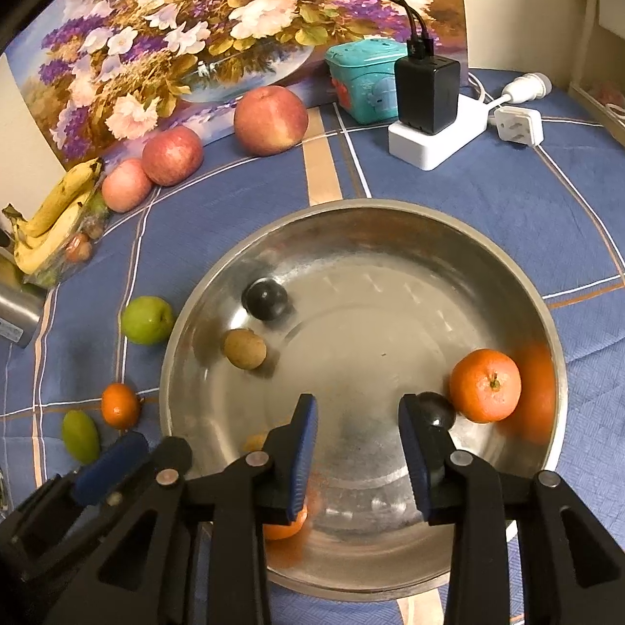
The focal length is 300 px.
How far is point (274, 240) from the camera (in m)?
0.185
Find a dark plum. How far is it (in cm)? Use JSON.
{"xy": [265, 299], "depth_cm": 17.8}
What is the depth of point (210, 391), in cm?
17.4
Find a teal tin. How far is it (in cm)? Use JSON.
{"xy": [364, 79], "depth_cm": 21.1}
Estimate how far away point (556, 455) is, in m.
0.113
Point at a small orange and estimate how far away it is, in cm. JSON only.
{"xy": [286, 531], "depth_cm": 12.4}
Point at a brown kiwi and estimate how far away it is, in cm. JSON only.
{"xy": [245, 350], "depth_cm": 16.8}
